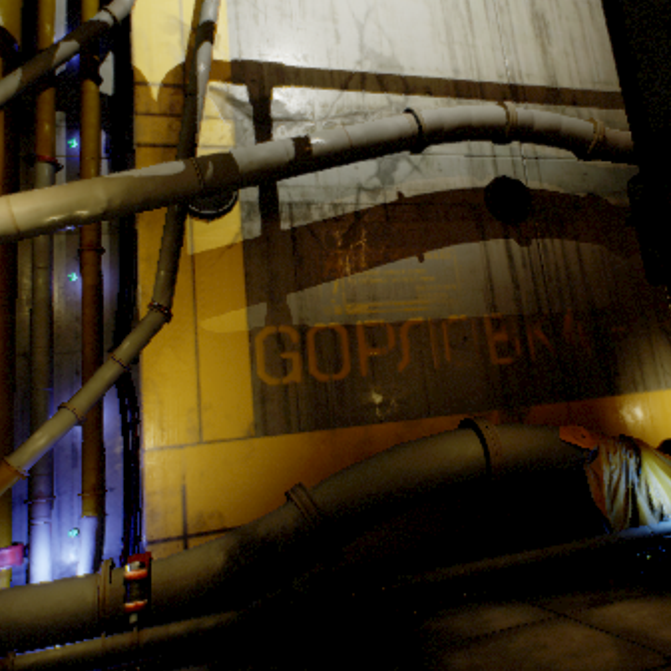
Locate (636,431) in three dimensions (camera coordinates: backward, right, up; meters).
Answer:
(-9.66, 4.74, -1.48)

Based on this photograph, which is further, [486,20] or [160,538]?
[486,20]

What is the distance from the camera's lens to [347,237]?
9224 millimetres

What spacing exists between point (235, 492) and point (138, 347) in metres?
2.15

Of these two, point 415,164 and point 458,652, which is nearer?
point 458,652

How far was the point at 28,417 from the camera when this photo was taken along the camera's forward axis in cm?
838

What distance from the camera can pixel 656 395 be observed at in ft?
32.3

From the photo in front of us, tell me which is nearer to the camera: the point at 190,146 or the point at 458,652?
the point at 458,652

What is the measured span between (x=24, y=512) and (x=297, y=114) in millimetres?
6308

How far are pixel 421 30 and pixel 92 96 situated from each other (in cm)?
523

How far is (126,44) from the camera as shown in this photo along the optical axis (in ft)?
31.0

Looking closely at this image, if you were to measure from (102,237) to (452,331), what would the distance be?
5.04 meters

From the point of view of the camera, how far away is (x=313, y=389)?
28.6 feet

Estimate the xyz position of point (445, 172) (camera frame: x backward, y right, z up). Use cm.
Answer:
(-979, 176, 262)

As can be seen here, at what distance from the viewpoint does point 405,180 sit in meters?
9.61

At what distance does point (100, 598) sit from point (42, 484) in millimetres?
1927

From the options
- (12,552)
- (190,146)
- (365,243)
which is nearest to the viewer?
(12,552)

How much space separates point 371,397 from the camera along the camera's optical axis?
8862 mm

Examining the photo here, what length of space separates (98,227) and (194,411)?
8.84ft

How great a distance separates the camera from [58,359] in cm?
857

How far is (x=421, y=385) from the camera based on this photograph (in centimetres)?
904

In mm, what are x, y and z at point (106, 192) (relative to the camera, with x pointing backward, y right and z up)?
(-7391, -2524, 1646)

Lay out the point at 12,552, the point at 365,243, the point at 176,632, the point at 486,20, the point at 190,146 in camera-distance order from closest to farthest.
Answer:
the point at 176,632, the point at 12,552, the point at 190,146, the point at 365,243, the point at 486,20
